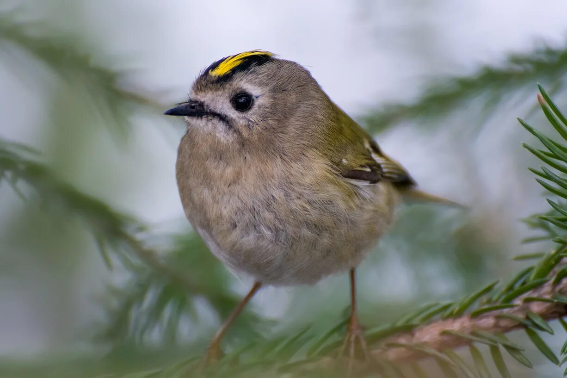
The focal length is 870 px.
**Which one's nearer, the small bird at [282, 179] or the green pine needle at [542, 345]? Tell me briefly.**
The closer one is the green pine needle.

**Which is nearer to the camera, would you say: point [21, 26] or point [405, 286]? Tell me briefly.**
Point [21, 26] is closest.

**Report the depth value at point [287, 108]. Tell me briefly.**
Looks like 19.1 centimeters.

